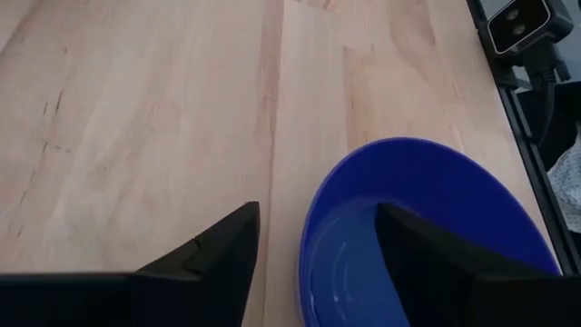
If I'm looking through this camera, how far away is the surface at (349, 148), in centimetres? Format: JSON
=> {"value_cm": 19.4}
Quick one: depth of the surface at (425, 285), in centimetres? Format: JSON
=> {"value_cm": 7.4}
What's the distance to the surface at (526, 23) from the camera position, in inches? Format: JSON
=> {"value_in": 9.6}
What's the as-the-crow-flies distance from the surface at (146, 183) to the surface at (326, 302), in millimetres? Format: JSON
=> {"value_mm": 107}
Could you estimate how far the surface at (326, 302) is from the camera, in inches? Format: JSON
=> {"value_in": 5.7}
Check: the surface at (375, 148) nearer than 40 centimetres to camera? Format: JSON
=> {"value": true}
